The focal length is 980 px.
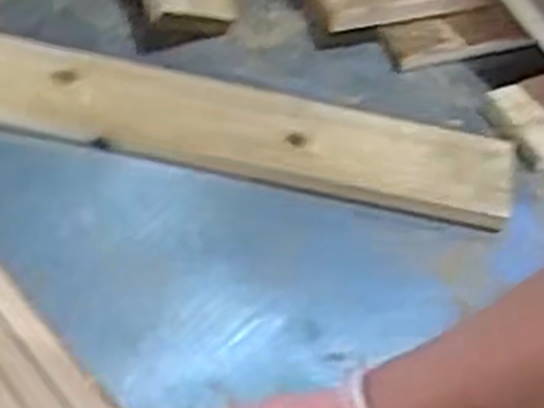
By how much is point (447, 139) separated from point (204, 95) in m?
0.210

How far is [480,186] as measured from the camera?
2.640ft

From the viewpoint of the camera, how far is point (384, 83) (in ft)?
2.949

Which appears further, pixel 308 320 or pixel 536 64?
pixel 536 64

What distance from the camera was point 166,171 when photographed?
0.805 m

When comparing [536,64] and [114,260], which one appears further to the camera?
[536,64]

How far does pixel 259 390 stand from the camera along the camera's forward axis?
0.700 metres

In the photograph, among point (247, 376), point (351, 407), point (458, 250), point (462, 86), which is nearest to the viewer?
point (351, 407)

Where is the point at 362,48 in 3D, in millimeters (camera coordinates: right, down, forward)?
(84, -145, 914)

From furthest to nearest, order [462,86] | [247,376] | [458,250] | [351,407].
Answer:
1. [462,86]
2. [458,250]
3. [247,376]
4. [351,407]

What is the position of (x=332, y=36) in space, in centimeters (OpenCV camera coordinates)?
(5.7, -15.7, 91.4)

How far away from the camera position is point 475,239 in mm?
789

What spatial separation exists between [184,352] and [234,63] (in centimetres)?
29.4

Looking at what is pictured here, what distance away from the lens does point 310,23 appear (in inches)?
36.68

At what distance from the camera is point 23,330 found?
62.8 centimetres

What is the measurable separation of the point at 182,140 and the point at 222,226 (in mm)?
86

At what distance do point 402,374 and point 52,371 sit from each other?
236 millimetres

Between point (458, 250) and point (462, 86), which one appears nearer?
point (458, 250)

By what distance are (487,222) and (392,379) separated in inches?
12.93

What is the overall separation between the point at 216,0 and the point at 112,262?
29.4cm

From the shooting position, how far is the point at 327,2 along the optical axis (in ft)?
3.022

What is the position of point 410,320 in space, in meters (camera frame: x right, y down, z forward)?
(0.106, 0.089, 0.747)

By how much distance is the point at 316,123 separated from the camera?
820 mm
